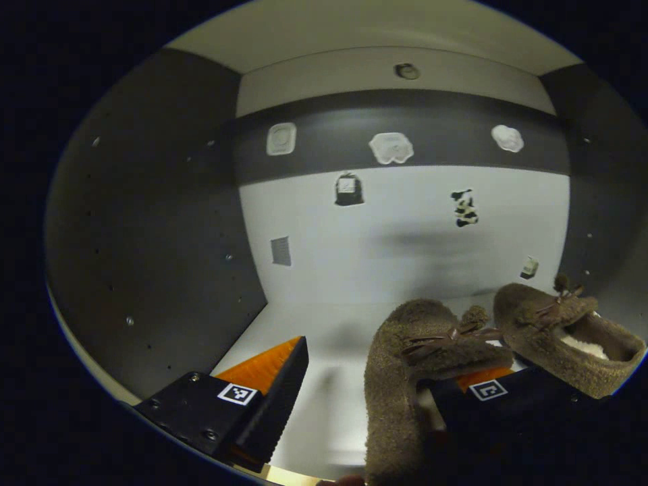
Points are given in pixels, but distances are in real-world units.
need distance pixel (183, 249) to pixel (339, 343)
Answer: ~0.198 m
In this picture, how far from the camera is pixel (183, 198)?
Answer: ~0.183 m
Tell me the distance from the viewpoint to pixel (339, 343).
Answer: ~0.211 m
Depth comparison between pixel (183, 249) and pixel (250, 276): which is farther?
Answer: pixel (250, 276)
I want to know how far pixel (478, 268) is from the camera.
Answer: ~0.234 m
Judging by depth only, is pixel (414, 165) nearer to the viewer than pixel (297, 310)?
Answer: yes
